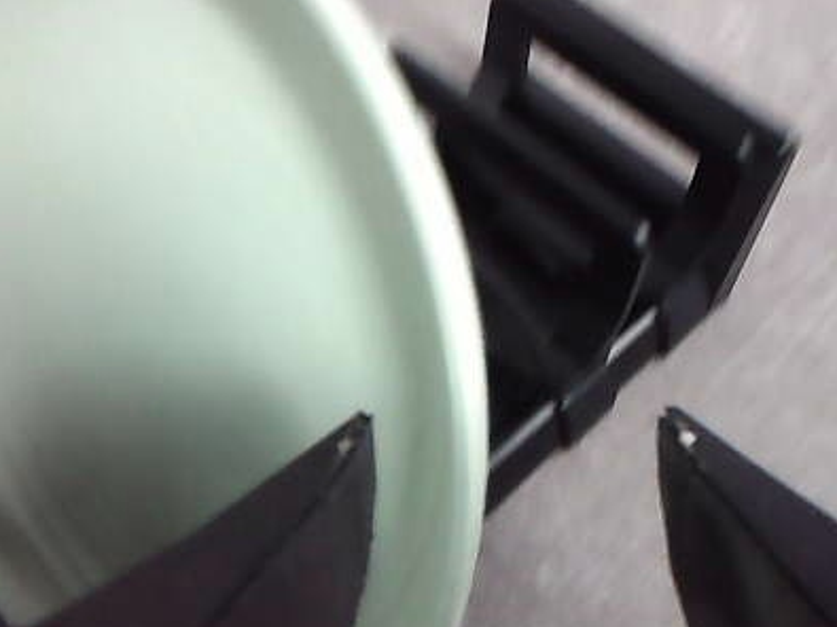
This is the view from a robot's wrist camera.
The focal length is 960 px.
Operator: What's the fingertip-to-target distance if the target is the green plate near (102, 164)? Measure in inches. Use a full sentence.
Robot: From the end effector fingertips to the green plate near (102, 164) it is 4.8 in.
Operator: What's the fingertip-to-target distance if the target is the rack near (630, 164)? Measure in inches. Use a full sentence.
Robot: From the end effector fingertips to the rack near (630, 164) it is 7.9 in.
